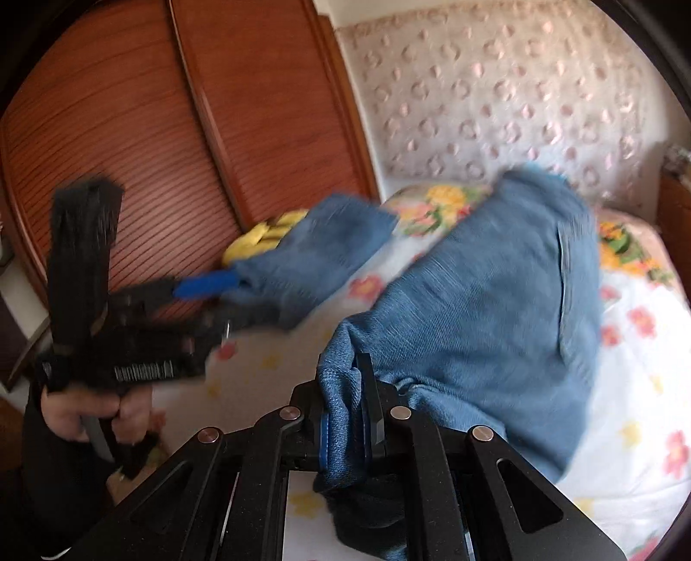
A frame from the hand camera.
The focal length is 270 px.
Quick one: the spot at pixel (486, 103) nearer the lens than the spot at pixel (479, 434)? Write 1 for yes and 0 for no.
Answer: 0
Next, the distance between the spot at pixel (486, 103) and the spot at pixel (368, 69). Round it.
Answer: 0.99 m
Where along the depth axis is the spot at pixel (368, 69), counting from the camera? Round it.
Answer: 1.64 m
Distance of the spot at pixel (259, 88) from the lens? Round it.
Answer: 0.80 m
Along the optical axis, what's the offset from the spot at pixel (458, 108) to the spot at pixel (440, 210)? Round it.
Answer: -0.39 m
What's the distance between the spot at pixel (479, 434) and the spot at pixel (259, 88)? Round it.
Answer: 1.17 m
